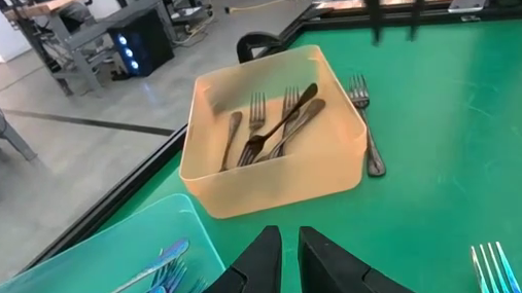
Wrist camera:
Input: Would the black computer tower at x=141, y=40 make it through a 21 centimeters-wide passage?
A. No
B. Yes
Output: A.
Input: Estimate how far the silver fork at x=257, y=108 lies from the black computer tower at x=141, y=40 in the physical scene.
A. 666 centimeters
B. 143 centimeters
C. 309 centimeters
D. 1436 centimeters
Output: C.
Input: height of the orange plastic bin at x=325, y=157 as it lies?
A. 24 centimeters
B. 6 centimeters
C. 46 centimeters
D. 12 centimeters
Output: B.
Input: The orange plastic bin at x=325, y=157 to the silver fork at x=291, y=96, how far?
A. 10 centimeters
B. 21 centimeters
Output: B.
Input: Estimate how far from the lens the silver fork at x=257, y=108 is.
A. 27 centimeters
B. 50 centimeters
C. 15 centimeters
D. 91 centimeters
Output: B.
